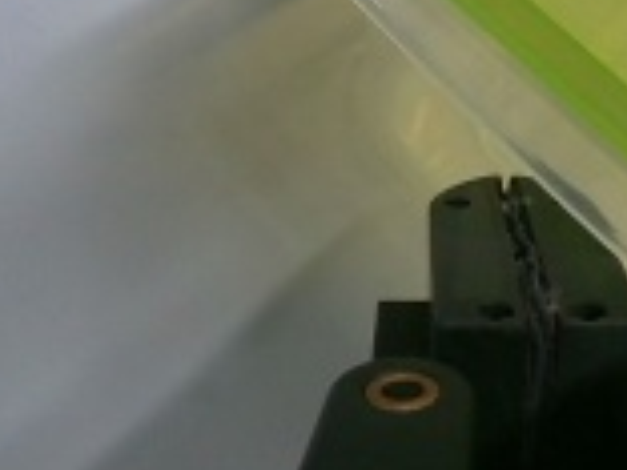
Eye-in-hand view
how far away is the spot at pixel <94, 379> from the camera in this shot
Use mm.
113 mm
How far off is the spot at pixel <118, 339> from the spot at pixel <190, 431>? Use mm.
15 mm
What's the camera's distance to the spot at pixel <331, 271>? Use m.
0.124 m
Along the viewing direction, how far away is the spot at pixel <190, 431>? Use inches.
4.4 in
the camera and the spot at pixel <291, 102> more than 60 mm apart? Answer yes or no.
Yes
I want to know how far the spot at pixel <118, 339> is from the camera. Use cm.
11.5 cm
